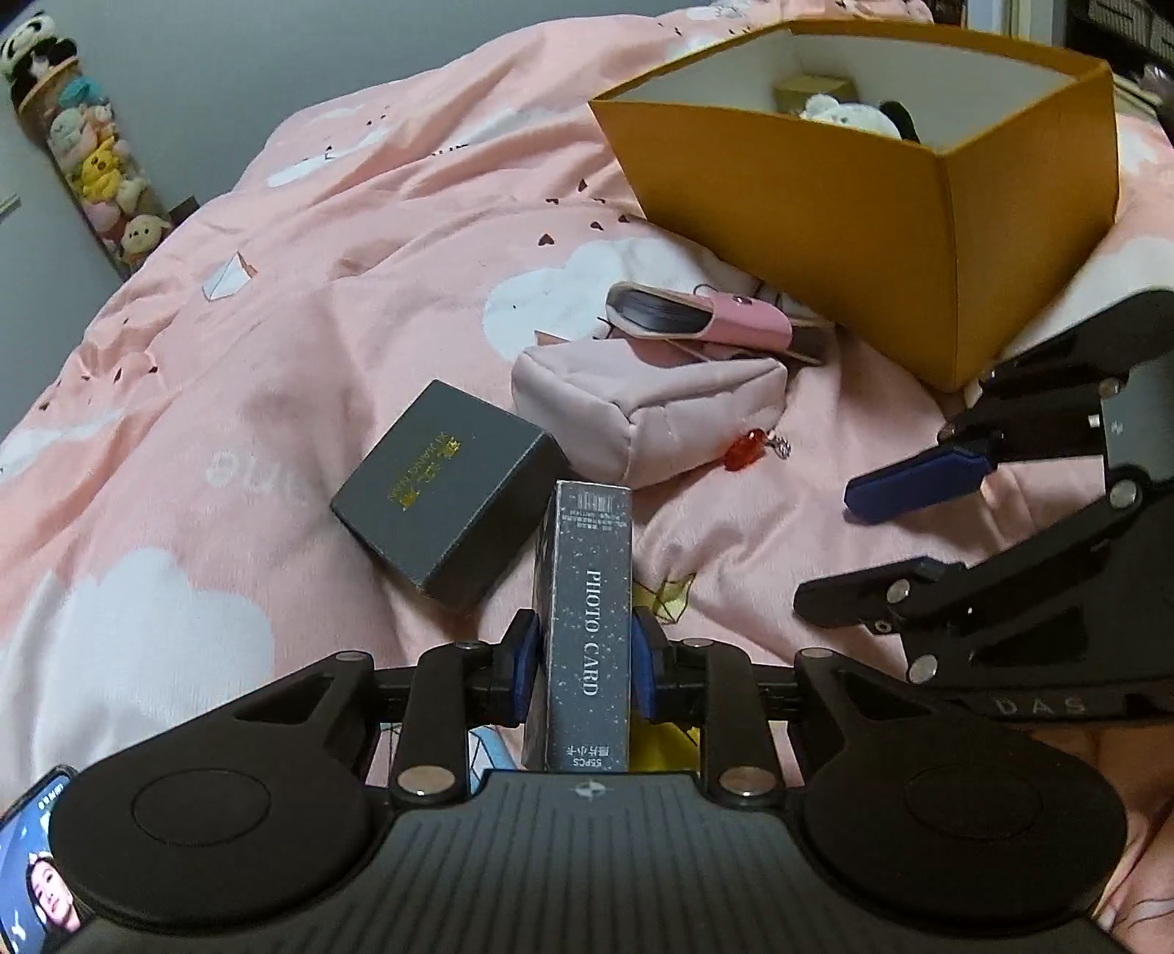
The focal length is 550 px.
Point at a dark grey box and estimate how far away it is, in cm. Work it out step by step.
Position in the image: (454, 488)
Opposite edges: (393, 567), (512, 414)
Span in the image = √((512 − 393)² + (567 − 414)²) = 194 px
Actual span ≈ 7.3 cm
Distance from the camera = focal length × actual span ÷ span in the image = 550 × 7.3 ÷ 194 = 20.7 cm
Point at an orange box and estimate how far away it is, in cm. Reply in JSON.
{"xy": [935, 246], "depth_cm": 15.6}
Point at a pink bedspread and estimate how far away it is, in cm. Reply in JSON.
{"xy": [401, 240], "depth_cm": 34.9}
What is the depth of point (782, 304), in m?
0.29
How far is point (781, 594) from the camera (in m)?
0.17
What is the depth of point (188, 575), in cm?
14.7
